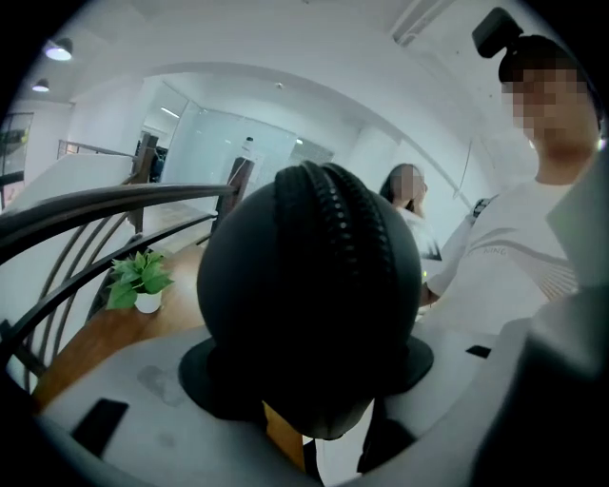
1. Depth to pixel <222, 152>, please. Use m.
The camera is 2.5 meters from pixel <222, 152>.
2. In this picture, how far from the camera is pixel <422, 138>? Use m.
Approximately 1.0 meters.
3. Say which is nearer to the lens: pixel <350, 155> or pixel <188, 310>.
The nearer one is pixel <188, 310>.
